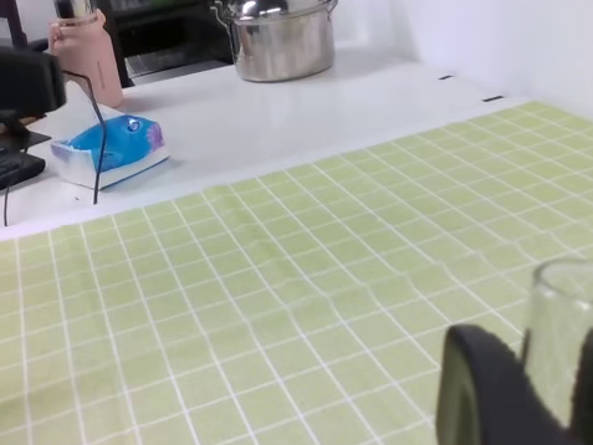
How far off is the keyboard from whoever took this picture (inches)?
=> Keyboard not visible
Locate a blue packet and estimate the distance from the camera (inches).
=> (111, 144), 43.0 inches
Give a pixel on the steel pot, and its distance along the optical axis in inches.
=> (279, 25), 55.7 inches
The spot at (557, 39) to the spot at (119, 426), how far (inches)?
=> 31.6 inches
